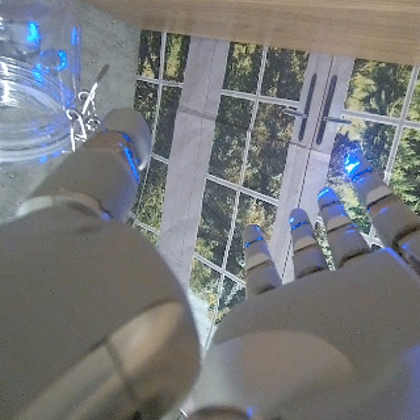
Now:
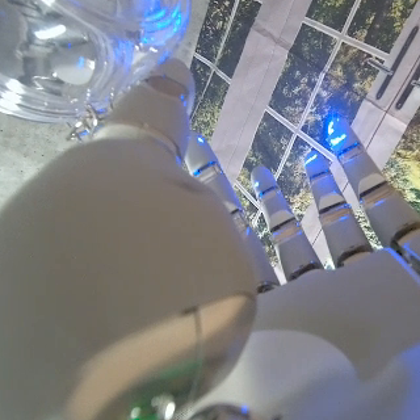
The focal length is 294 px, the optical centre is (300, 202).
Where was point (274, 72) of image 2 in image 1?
[207, 142]
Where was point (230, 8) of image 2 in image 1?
[154, 98]
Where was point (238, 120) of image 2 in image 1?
[183, 194]
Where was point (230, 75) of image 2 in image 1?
[166, 156]
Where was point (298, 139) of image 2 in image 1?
[242, 195]
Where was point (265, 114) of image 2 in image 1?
[207, 182]
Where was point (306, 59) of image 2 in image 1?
[232, 124]
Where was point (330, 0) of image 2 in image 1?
[239, 71]
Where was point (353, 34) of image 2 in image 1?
[266, 93]
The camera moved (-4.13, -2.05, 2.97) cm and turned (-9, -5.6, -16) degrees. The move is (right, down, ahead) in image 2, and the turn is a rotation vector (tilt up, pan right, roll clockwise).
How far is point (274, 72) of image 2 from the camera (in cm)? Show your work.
In image 1: (207, 142)
Lens distortion: small, but non-square pixels can throw off triangulation
Depth ~ 69.8 cm
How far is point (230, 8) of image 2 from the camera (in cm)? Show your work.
In image 1: (154, 98)
Lens distortion: small, but non-square pixels can throw off triangulation
Depth ~ 79.7 cm
